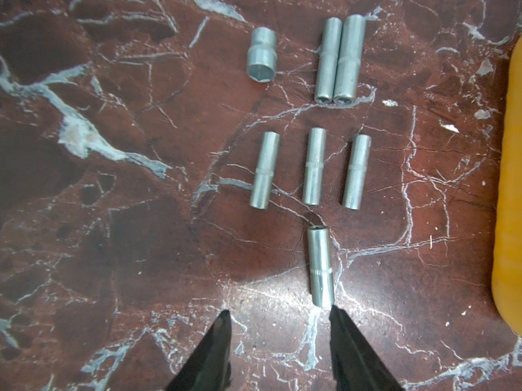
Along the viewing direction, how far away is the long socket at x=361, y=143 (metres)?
Roughly 0.143 metres from the viewpoint.

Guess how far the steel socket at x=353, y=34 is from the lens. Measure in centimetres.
Its depth is about 13.7 centimetres.

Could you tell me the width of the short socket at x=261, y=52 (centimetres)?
About 1.7 centimetres, judging by the image.

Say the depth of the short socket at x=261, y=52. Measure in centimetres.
12.7 centimetres.

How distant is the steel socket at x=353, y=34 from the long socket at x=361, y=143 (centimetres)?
About 6.3 centimetres apart.

